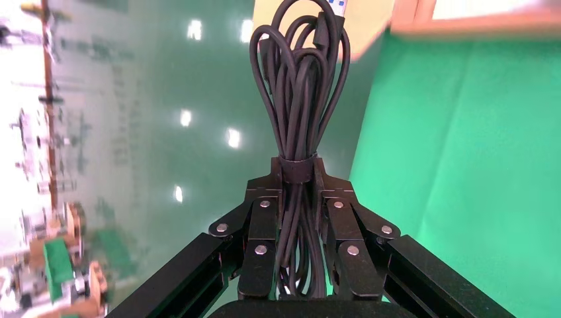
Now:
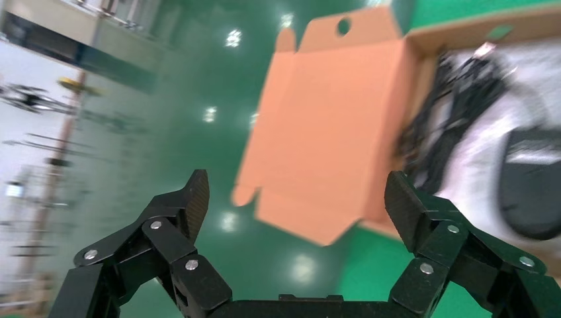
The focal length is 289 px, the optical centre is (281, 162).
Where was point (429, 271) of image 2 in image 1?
on the gripper
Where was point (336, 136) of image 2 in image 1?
out of view
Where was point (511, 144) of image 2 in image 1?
out of view
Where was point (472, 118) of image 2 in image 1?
out of view
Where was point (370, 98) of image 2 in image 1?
out of view
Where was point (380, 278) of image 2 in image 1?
[411, 89]
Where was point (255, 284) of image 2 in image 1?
hidden
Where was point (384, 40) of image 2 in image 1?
out of view
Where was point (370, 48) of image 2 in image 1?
out of view
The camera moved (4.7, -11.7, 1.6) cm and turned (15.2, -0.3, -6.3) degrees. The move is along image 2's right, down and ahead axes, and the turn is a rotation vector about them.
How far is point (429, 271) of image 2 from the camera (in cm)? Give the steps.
Same point in image 1: it moves with the camera, so can't triangulate
Depth ~ 8.3 cm
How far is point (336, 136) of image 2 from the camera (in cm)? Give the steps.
Same point in image 1: out of view, so can't triangulate
Depth ~ 39.1 cm
